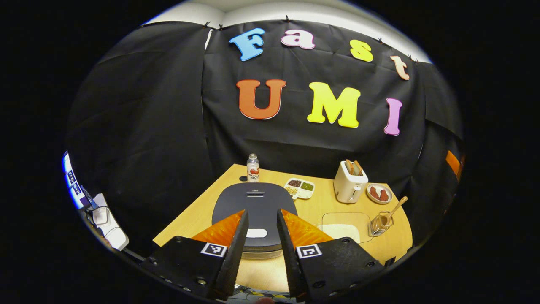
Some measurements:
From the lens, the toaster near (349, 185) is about 50 cm away.
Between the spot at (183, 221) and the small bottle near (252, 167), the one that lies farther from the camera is the small bottle near (252, 167).
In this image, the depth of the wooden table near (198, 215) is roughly 43 cm.
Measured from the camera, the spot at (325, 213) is 50 cm away.
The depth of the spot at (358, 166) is 57 cm.
